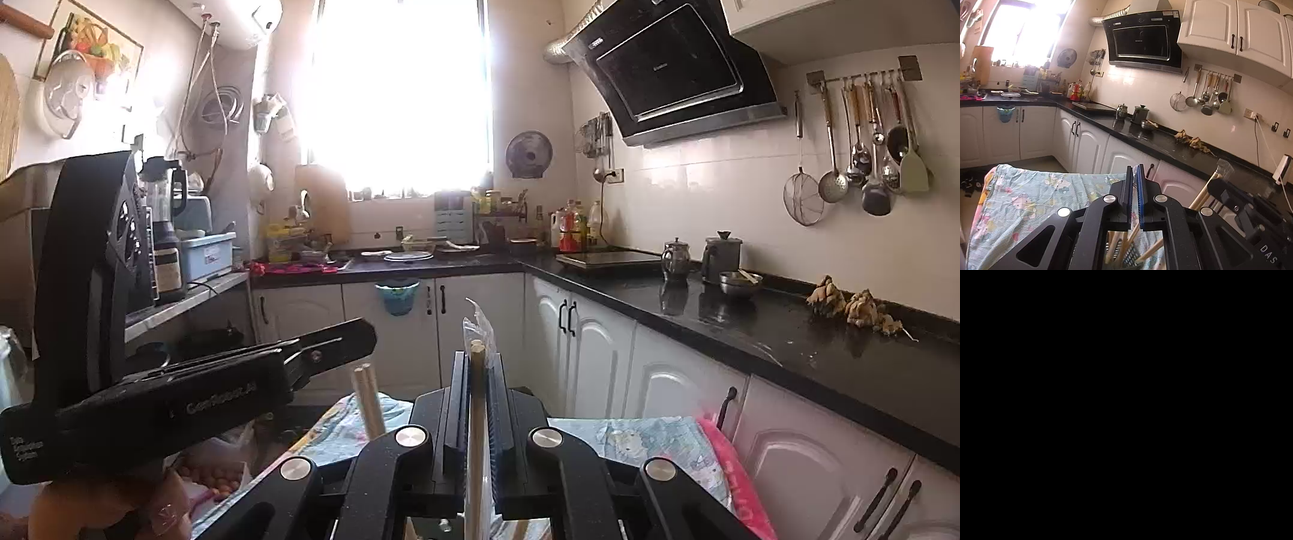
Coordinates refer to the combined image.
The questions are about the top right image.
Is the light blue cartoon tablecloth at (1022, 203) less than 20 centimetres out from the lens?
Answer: No.
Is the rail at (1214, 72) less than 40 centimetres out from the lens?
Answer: No.
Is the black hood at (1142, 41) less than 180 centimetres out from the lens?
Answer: Yes.
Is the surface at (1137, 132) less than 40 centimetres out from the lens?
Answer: No.
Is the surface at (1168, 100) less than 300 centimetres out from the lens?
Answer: Yes.
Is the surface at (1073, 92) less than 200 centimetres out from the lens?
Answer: Yes.
